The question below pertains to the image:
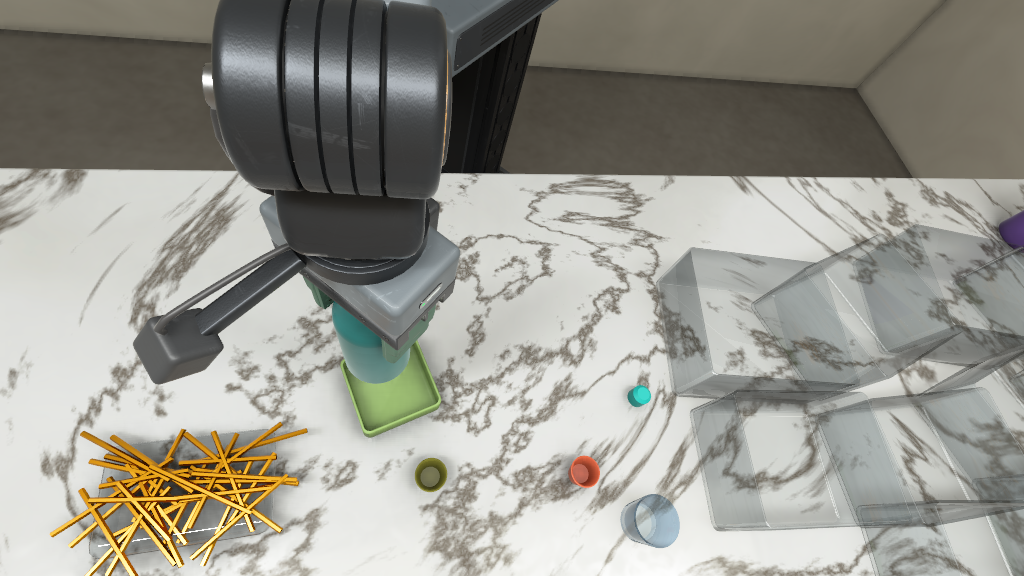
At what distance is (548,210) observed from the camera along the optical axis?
28.99 inches

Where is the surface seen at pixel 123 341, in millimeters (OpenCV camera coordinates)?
(-428, 59, 532)

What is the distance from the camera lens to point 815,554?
58.2 centimetres

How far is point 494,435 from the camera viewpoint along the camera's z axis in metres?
0.568

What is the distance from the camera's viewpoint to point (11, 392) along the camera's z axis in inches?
19.28

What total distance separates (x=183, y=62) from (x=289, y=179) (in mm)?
1986

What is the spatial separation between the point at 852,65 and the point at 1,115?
10.911 ft

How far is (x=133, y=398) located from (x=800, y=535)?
0.777m

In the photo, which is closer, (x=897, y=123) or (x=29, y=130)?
(x=29, y=130)

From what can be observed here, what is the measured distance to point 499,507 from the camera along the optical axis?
53.4 centimetres

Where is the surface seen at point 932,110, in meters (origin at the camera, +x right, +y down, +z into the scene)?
(1.854, -0.783, 2.132)

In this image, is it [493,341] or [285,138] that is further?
[493,341]

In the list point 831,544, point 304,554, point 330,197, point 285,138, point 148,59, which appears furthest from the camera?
point 148,59

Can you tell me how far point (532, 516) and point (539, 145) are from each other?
153.0cm

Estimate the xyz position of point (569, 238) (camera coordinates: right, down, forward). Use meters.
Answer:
(0.086, -0.074, 0.721)

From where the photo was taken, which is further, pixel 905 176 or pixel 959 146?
pixel 905 176

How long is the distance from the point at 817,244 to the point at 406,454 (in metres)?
0.744

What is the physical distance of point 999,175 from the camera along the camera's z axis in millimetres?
1912

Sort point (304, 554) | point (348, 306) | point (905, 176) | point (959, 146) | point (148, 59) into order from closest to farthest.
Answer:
point (348, 306), point (304, 554), point (148, 59), point (959, 146), point (905, 176)

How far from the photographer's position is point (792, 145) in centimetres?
215.6

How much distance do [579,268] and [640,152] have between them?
140.3 cm

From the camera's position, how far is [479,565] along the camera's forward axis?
0.505 metres

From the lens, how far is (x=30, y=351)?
510 mm
